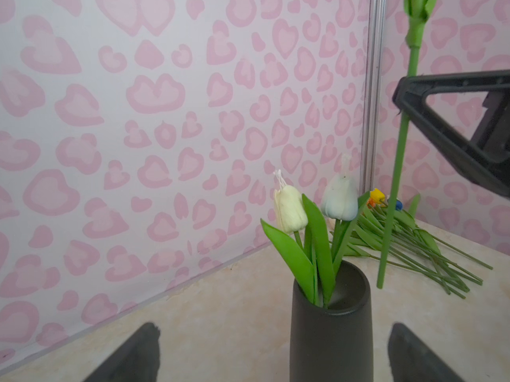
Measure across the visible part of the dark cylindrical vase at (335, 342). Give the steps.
Actual span ≈ 7.6 cm
Edges: (290, 342), (372, 342)
Apparent span = 372 - 290 = 82 px
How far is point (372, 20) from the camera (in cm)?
72.3
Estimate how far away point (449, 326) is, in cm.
43.6
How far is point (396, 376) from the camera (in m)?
0.089
